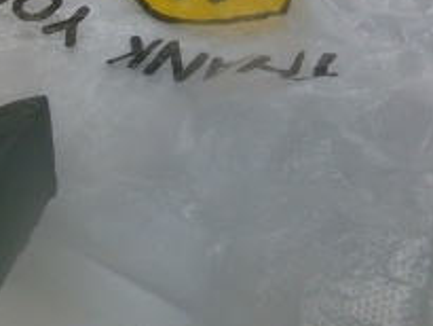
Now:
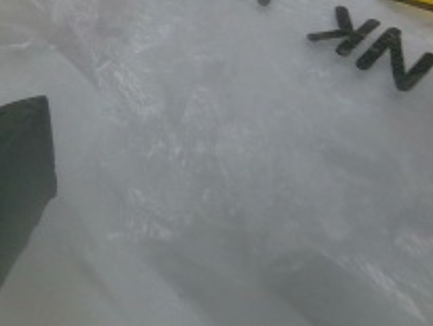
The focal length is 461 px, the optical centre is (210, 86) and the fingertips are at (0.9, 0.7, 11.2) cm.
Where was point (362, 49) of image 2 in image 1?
[148, 61]
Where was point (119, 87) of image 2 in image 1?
out of view
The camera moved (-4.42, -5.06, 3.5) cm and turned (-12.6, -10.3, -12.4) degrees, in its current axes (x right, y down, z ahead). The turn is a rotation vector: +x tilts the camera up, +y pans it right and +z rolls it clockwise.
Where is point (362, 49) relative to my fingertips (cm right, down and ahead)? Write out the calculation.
Match in image 1: (148, 61)
Lens distortion: small
Corrected for the turn = (148, 61) rotated by (12.6, 10.3, 12.4) degrees = (248, -47)
Disparity in x = 248 − 362 = -114 px
Pixels from centre = 248 − 210 = 38 px
Depth = (focal length × move right − pixels from centre × move ahead) ÷ disparity = (461 × (-4.42) − 38 × 3.5) ÷ (-114) = (-2037.62 − 133) ÷ (-114) = -2170.62 ÷ (-114) = 19.0 cm
Right of the camera = (x − centre x) × depth ÷ focal length = (362 − 210) × 19.0 ÷ 461 = 6.3 cm
Down from the camera = (y − centre y) × depth ÷ focal length = (49 − 86) × 19.0 ÷ 461 = -1.5 cm
Offset = (right, down, depth) − fingertips = (6.3, -1.5, 19.0) − (0.9, 0.7, 11.2) = (5.4, -2.2, 7.8) cm
Would closing now pinch that exact spot? no
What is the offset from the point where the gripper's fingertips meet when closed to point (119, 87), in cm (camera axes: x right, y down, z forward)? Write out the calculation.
Match in image 1: out of view, so can't triangulate
Estimated depth ≈ 18.8 cm
Right of the camera = (x − centre x) × depth ÷ focal length = (119 − 210) × 18.8 ÷ 461 = -3.7 cm
Down from the camera = (y − centre y) × depth ÷ focal length = (87 − 86) × 18.8 ÷ 461 = 0.0 cm
Offset = (right, down, depth) − fingertips = (-3.7, 0.0, 18.8) − (0.9, 0.7, 11.2) = (-4.6, -0.7, 7.6) cm
Would closing now pinch that exact spot? no
